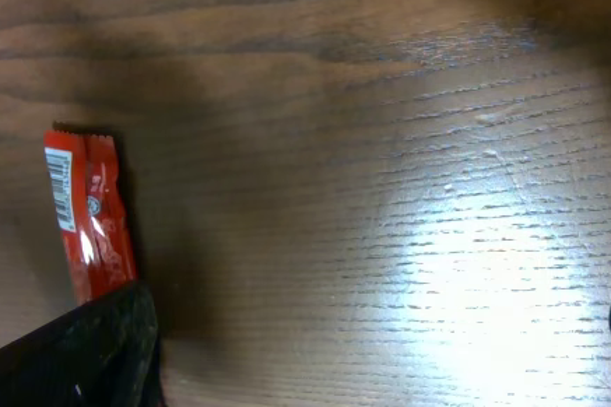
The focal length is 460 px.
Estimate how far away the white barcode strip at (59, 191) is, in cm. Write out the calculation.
Actual size: about 3.2 cm
Edge pixels: (57, 149), (62, 227)
Size in the image = sqrt((62 - 57)^2 + (227 - 149)^2) = 78 px
Depth = focal length * actual size / size in the image = 460 * 3.2 / 78 = 18.9 cm
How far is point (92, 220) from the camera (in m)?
0.175
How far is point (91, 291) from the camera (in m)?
0.184
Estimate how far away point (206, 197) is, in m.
0.171
